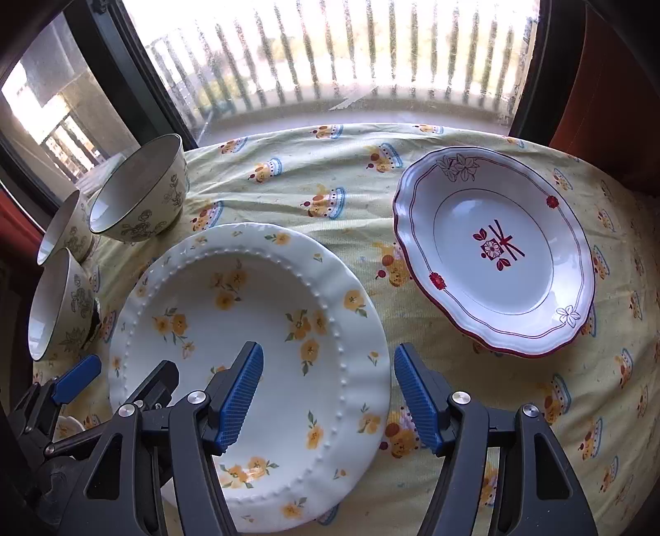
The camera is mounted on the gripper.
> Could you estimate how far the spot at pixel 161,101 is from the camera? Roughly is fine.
Roughly 13 inches
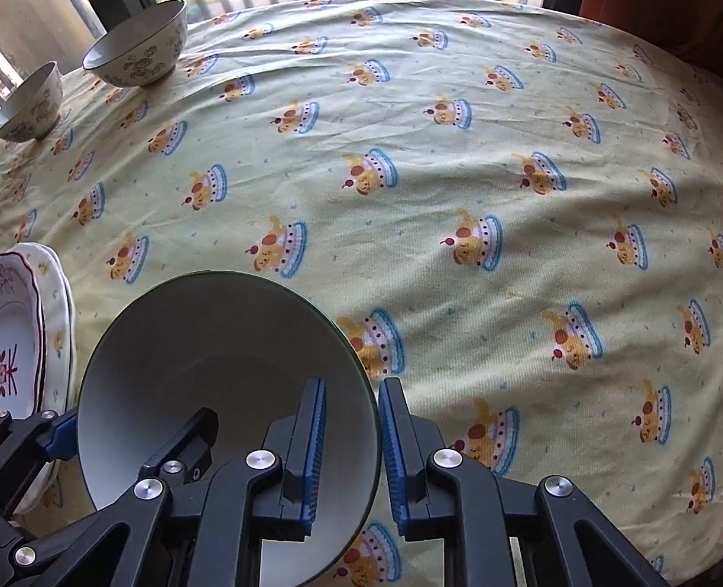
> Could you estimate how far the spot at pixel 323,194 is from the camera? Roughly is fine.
Roughly 9 inches
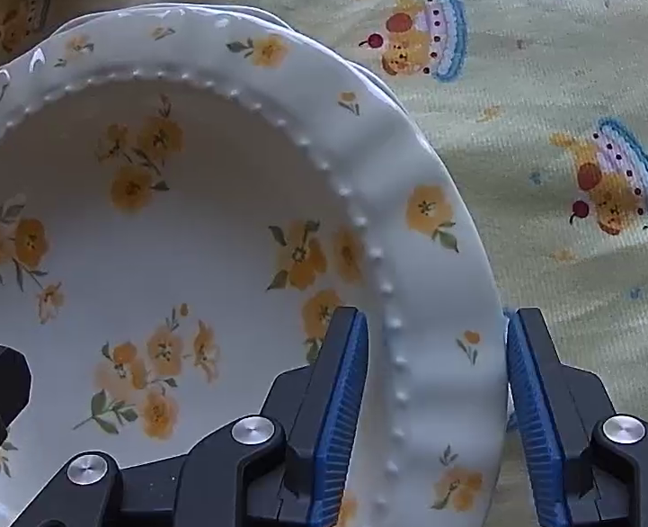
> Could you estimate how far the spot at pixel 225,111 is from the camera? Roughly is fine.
Roughly 6 inches
